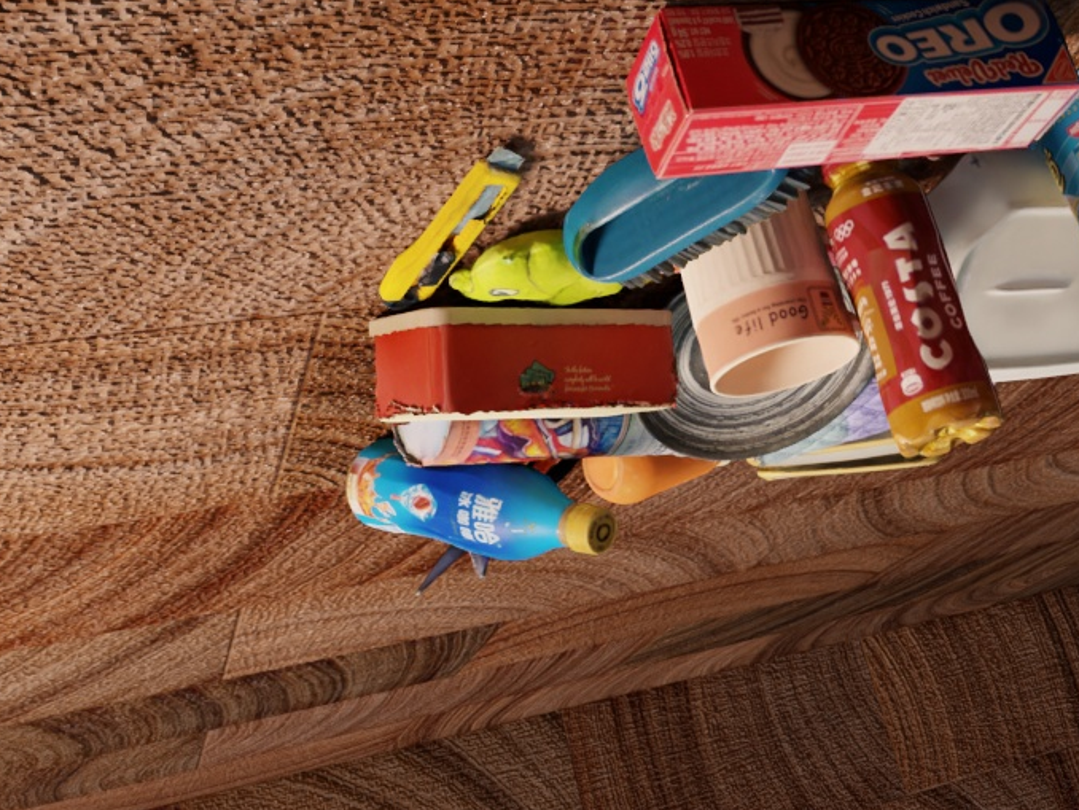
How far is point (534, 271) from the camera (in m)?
0.784
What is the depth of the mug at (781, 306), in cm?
80.5
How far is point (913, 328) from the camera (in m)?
0.737
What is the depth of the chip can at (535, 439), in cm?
96.6
